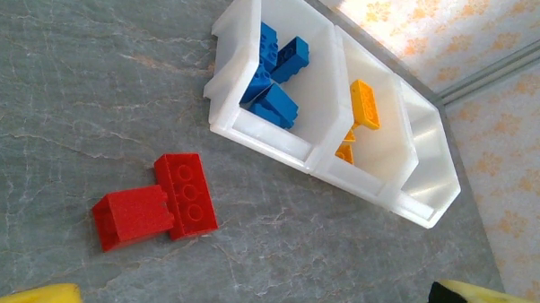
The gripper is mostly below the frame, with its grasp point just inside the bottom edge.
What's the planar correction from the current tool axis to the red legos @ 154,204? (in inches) 2.6 to the left and 2.0 down
